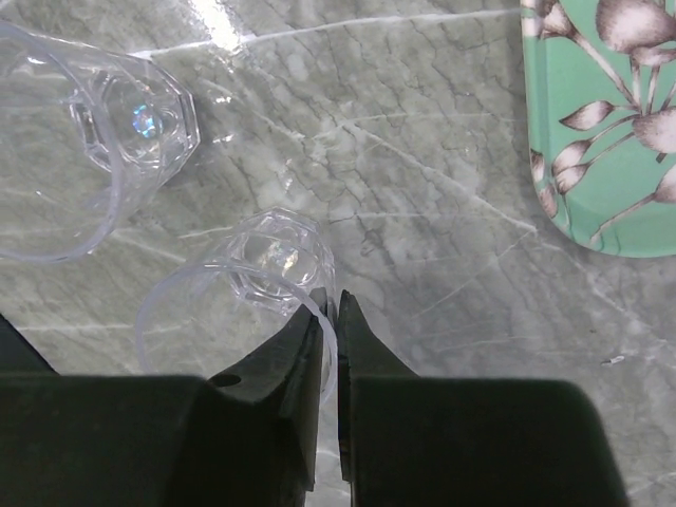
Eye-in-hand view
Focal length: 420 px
Camera distance of the surface at (455, 71) in cm? Round it. Answer in JSON. -> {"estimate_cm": 15}
Which lies at the greater depth: the surface at (363, 150) or the surface at (198, 266)? Answer in JSON. -> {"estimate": "surface at (198, 266)"}
What's the front-to-back distance from the surface at (333, 126) to the surface at (485, 364), relative to the camera in cm? Round it. Answer in JSON. -> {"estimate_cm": 4}
How far does the surface at (175, 289) lie from the point of view of this shot in cm? Round it. Answer in JSON. -> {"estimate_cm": 21}
Give me the range from the camera to the surface at (490, 289). Give it in cm. Round it. Answer in JSON. -> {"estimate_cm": 19}
